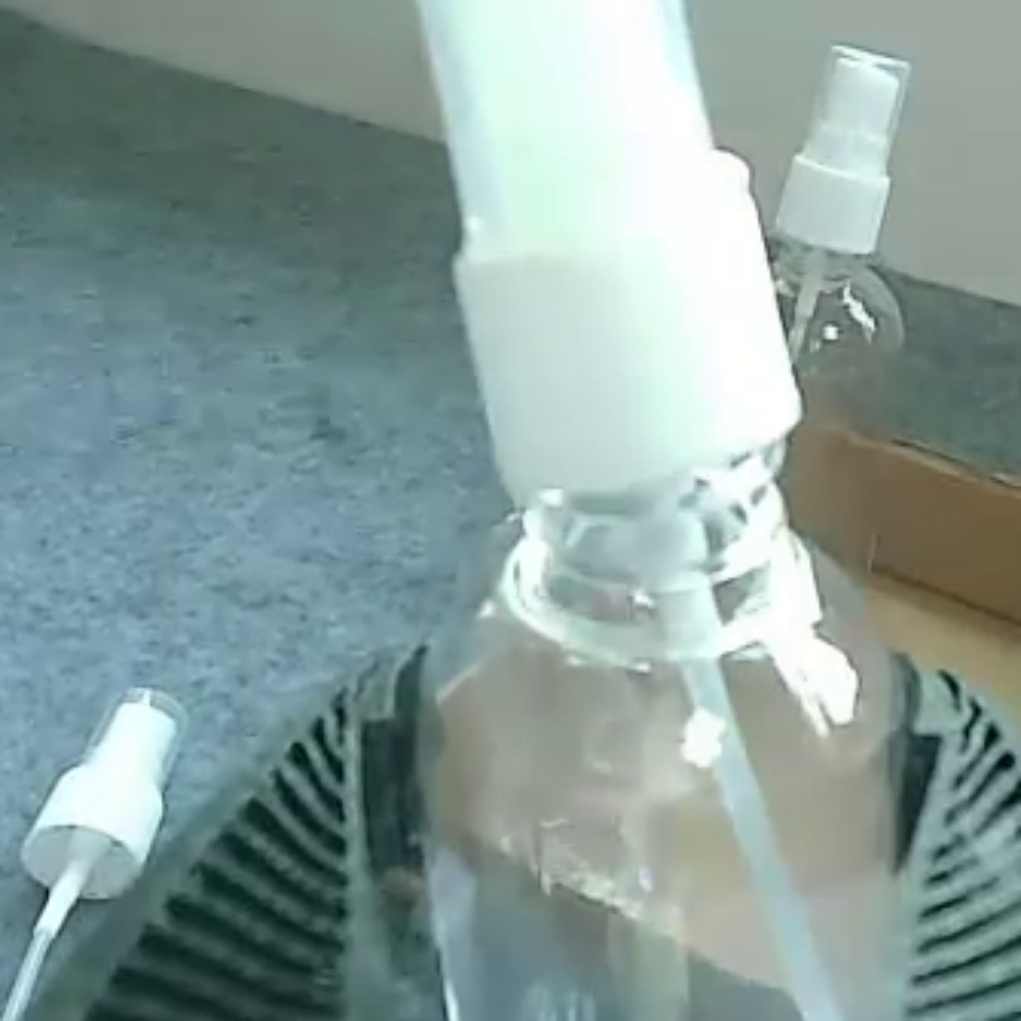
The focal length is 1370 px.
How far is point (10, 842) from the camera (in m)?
0.287
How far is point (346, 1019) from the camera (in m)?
0.091
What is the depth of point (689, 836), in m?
0.103
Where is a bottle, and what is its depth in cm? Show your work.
Location: (839, 304)
Opposite edges: (836, 422), (844, 46)
Size in the image = sqrt((844 - 836)**2 + (422 - 46)**2) = 376 px
True size ~ 8.4 cm
Distance from the camera = focal length * true size / size in the image = 1370 * 8.4 / 376 = 30.6 cm
